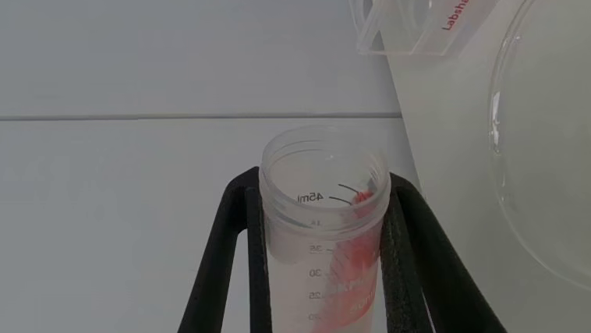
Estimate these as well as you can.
Question: does the spot at pixel x=313, y=51 sit further than 0.2 meters away from the lens
Write 1 for yes and 0 for no.
Answer: 1

Question: If I'm looking through this camera, how far away is the spot at pixel x=23, y=12? Give it in metres.
Answer: I'd estimate 0.428 meters.

Question: Between the spot at pixel x=451, y=214 and the spot at pixel x=333, y=232, which is nearer the lens?
Answer: The spot at pixel x=333, y=232 sits closer.

Question: What's the depth of the spot at pixel x=439, y=72 in this frame? Give it in metres.
Answer: Depth: 0.395 meters.

Question: The spot at pixel x=129, y=251 is how far from the camera? Give it in metres.
Answer: Roughly 0.357 meters.

Question: Does the gap between the lens and the spot at pixel x=202, y=182 exceed 0.2 meters? Write 1 for yes and 0 for no.
Answer: 1

Question: What is the true 3D distance from the spot at pixel x=202, y=182 to the spot at pixel x=439, y=72? Give it in metres.
Answer: My estimate is 0.202 meters.

